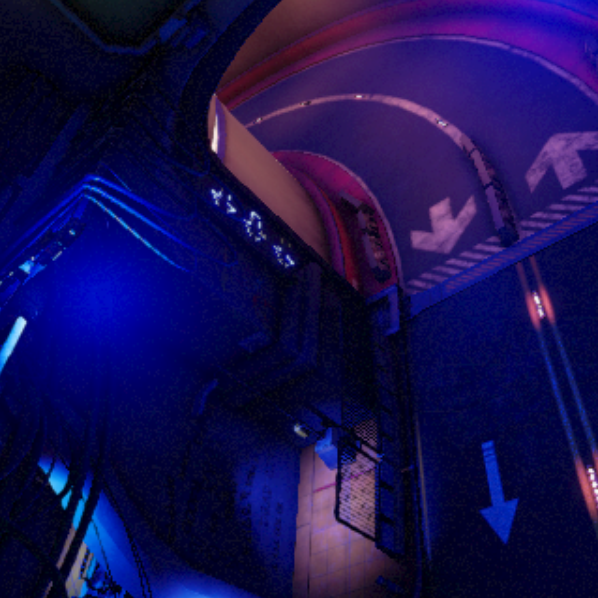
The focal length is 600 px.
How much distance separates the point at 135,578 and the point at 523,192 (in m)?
17.8

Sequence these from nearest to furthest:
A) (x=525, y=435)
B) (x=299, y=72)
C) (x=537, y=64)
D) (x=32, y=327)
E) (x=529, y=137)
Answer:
1. (x=32, y=327)
2. (x=525, y=435)
3. (x=529, y=137)
4. (x=537, y=64)
5. (x=299, y=72)

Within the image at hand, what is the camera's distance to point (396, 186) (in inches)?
1110

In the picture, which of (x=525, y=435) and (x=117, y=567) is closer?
(x=117, y=567)

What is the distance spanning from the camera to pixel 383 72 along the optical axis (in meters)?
37.2

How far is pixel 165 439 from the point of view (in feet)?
56.4

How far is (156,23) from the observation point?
11281 millimetres

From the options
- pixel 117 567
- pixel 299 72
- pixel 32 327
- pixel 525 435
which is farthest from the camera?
pixel 299 72

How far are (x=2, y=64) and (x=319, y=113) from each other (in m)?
29.6

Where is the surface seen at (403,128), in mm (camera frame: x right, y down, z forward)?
(5577, -8880, 31060)

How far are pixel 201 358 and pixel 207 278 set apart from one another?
10.7 feet

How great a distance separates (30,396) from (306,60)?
43359 mm

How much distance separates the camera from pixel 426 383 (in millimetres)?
19596

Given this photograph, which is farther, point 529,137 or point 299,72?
point 299,72

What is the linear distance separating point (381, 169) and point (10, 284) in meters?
24.2

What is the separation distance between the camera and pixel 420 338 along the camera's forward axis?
2102cm

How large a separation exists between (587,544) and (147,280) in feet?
42.3

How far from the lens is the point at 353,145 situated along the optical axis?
111 ft

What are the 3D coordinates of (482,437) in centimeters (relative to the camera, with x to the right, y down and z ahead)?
(534, 400, 1686)

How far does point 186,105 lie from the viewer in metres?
15.9

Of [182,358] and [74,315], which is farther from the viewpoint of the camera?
[182,358]

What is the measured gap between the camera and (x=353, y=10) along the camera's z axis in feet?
141

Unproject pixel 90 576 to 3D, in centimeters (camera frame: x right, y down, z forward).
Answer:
(-553, 747, 1651)
